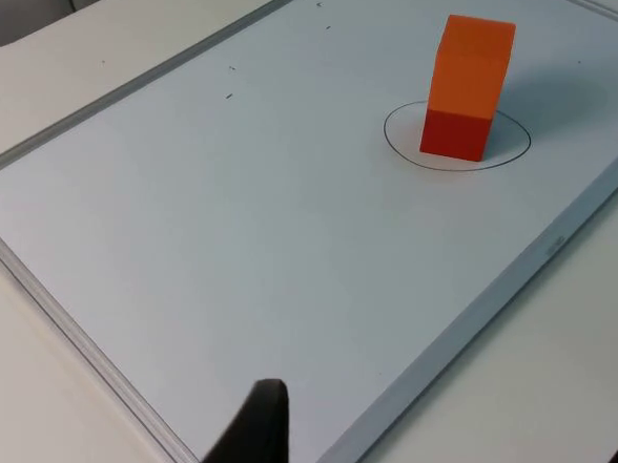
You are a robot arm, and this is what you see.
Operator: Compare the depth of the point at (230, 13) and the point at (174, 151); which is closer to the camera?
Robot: Between the point at (230, 13) and the point at (174, 151), the one that comes first in depth is the point at (174, 151).
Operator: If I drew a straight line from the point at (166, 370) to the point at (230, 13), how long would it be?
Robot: The actual distance between the point at (166, 370) and the point at (230, 13) is close to 42 cm.
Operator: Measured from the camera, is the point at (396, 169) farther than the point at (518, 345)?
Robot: Yes.
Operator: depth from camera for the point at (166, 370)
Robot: The point at (166, 370) appears at a camera distance of 42 cm.
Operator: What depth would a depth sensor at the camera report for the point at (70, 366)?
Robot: The camera is separated from the point at (70, 366) by 43 cm.
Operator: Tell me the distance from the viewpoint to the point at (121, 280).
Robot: From the viewpoint of this photo, the point at (121, 280) is 47 cm away.
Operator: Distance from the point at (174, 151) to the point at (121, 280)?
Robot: The Euclidean distance from the point at (121, 280) to the point at (174, 151) measures 14 cm.
